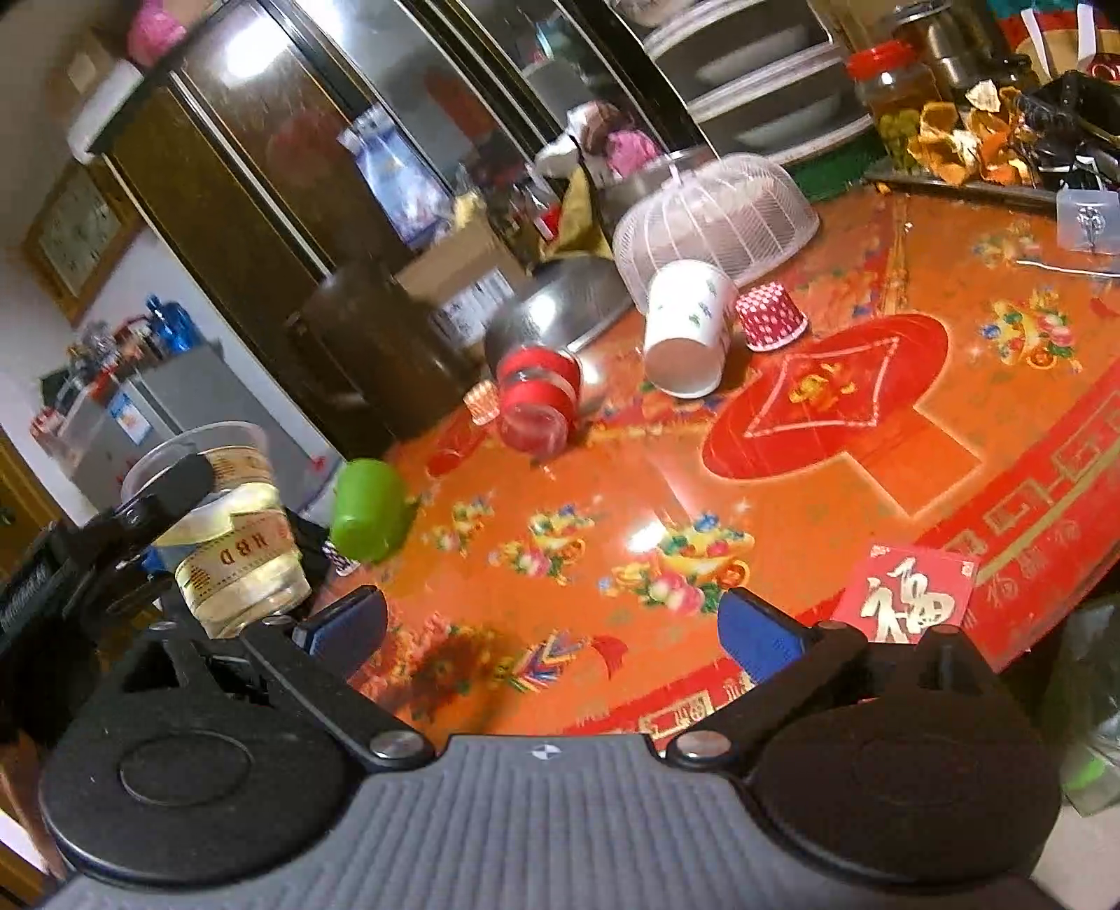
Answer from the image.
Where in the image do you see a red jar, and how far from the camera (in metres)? (536, 402), 0.380 meters
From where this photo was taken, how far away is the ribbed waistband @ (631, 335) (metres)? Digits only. No ribbed waistband visible.
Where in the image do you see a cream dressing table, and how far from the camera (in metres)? Not visible.
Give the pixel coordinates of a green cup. (368, 511)
